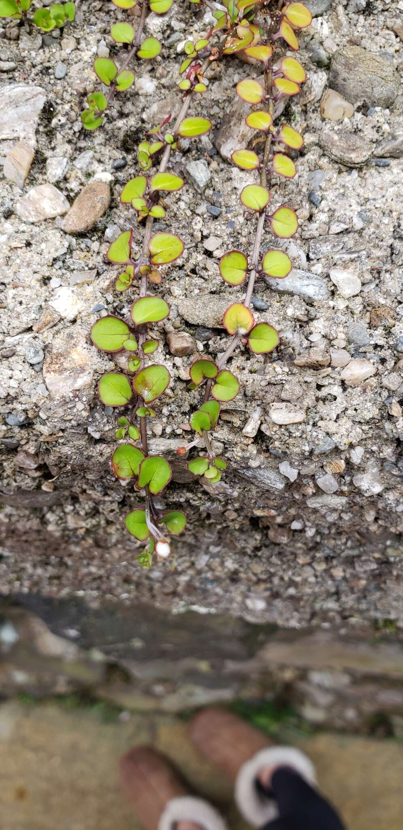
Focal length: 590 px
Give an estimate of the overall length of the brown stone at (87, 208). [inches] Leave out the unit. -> 1.0
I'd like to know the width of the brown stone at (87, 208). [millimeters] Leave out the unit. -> 13
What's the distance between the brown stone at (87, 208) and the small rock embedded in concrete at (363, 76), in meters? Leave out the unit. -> 0.127
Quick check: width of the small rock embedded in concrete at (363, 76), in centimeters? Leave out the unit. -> 3.1
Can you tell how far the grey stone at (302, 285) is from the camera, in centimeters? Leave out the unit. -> 24.1
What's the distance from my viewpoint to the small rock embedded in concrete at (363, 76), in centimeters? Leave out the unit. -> 24.3
